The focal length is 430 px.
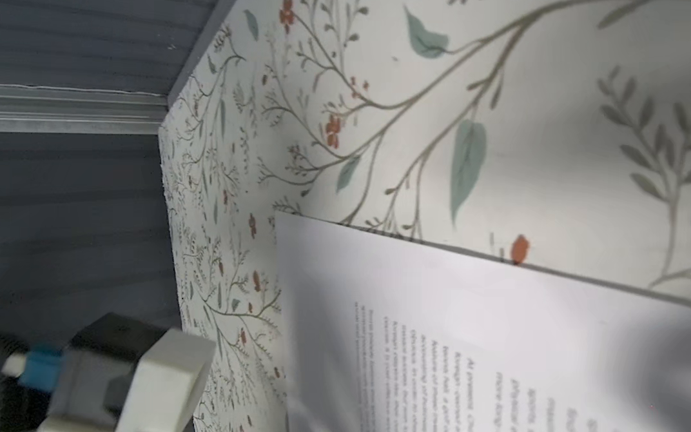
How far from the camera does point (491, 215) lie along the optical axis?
0.126m

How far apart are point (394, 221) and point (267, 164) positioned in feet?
0.480

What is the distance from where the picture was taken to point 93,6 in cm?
43.8

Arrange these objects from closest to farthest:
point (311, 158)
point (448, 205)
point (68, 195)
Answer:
point (448, 205)
point (311, 158)
point (68, 195)

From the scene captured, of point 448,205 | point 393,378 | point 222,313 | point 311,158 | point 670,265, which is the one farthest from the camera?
point 222,313

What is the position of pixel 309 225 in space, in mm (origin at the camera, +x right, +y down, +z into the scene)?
(-18, 6, 247)

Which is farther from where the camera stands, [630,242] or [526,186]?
[526,186]

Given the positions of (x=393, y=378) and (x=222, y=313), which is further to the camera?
(x=222, y=313)

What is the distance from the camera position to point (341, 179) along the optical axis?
20.8 cm

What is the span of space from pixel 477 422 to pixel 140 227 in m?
0.679

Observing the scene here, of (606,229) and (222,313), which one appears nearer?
(606,229)

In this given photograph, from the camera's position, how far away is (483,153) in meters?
0.127

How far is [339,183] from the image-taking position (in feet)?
0.693

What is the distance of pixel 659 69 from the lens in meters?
0.081

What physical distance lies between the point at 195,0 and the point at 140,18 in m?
0.070

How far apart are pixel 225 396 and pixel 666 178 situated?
1.563 ft

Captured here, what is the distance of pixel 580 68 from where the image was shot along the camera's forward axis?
0.096 metres

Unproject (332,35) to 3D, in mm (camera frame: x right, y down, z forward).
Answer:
(-4, -76, 204)

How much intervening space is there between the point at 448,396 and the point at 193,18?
441 millimetres

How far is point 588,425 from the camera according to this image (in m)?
0.101

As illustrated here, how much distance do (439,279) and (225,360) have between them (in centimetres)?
36.3

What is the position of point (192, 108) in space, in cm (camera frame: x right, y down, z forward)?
(-14.6, -9.9, 46.8)

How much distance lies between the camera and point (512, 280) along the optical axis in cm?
12.0
